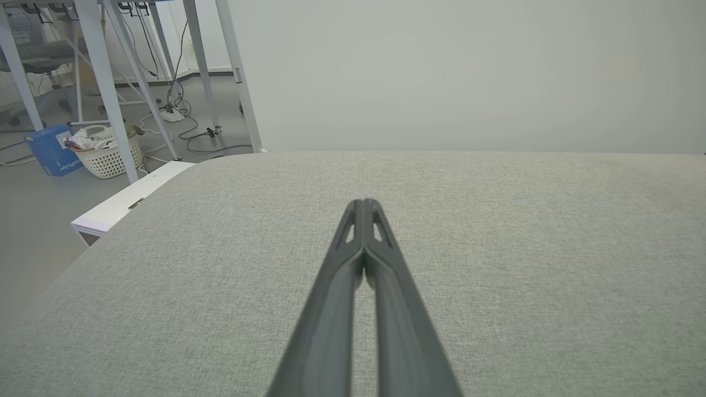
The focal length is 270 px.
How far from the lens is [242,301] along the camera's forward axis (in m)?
0.228

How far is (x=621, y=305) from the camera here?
0.204 meters

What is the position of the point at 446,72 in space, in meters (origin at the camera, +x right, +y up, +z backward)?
(0.203, 0.253, -0.586)

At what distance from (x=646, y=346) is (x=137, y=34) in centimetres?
308.0

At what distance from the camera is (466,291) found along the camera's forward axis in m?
0.223

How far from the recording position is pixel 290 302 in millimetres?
225

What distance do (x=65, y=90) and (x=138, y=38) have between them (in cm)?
68.5

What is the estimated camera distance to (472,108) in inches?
24.52

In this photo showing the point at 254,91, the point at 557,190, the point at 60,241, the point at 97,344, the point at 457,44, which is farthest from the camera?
the point at 60,241

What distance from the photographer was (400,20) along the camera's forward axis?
21.35 inches

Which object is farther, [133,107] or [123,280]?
[133,107]

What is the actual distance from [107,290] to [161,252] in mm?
55

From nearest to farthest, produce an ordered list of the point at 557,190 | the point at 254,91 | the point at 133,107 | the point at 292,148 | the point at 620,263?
the point at 620,263, the point at 557,190, the point at 254,91, the point at 292,148, the point at 133,107

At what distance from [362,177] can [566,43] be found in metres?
0.513

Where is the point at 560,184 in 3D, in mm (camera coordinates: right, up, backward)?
(268, 4, -344)

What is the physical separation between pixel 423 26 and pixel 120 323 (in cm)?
64.6

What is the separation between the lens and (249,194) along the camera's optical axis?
35.9cm

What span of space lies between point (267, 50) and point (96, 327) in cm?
59.0

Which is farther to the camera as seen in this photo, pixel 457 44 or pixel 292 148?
pixel 292 148

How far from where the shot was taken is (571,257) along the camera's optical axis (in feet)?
0.801

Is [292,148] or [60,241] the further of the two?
[60,241]

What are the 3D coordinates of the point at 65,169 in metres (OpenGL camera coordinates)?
(-1.434, 0.090, -1.270)

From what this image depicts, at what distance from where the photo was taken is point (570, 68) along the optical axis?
54.5 centimetres
